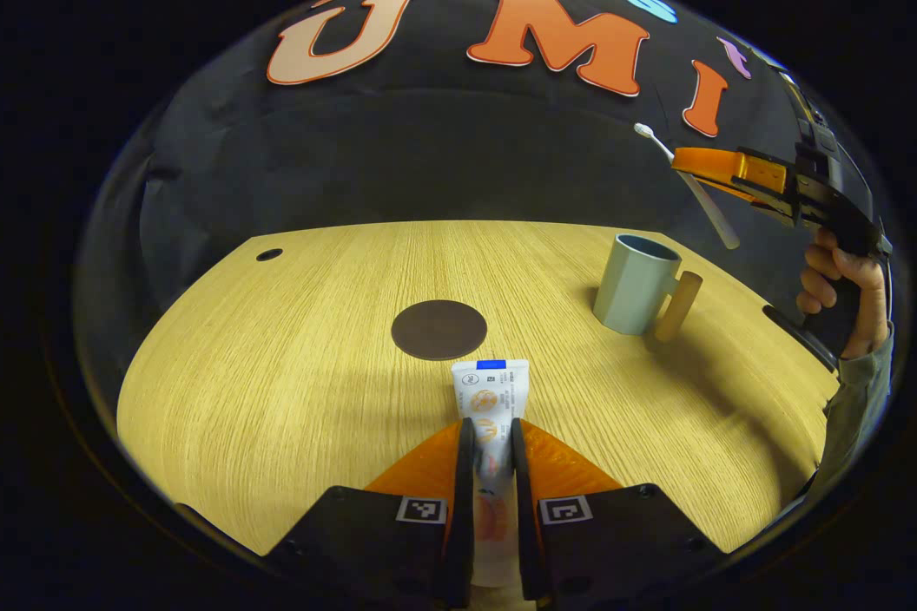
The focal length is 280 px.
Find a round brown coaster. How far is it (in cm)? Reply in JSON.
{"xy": [438, 330], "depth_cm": 27.0}
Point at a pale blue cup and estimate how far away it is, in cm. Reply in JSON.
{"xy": [636, 285], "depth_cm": 26.5}
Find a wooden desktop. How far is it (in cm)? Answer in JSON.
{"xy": [281, 403], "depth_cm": 16.7}
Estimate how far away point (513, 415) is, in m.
0.14
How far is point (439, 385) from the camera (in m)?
0.21
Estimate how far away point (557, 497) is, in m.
0.07
